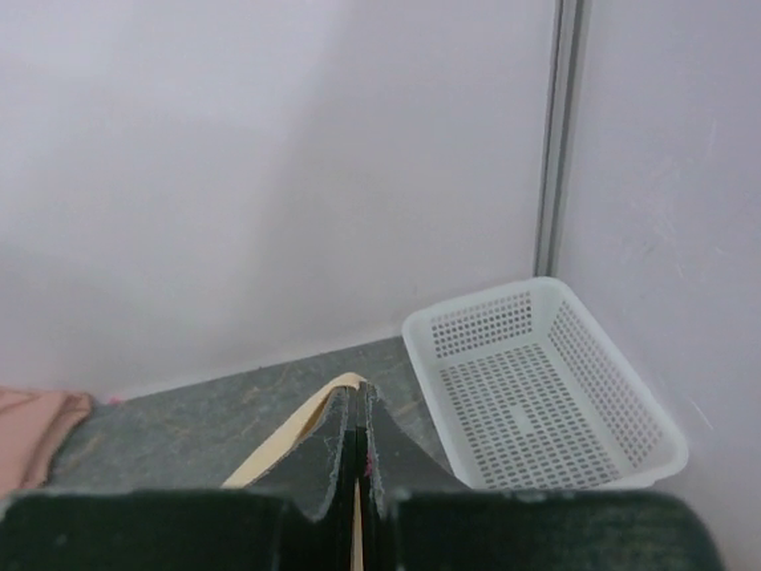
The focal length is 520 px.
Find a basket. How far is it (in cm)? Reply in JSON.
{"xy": [539, 405], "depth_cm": 76.9}
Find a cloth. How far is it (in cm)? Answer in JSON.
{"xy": [1, 434], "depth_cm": 82.7}
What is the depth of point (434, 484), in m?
0.077
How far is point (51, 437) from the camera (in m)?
0.846
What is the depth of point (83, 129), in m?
0.611
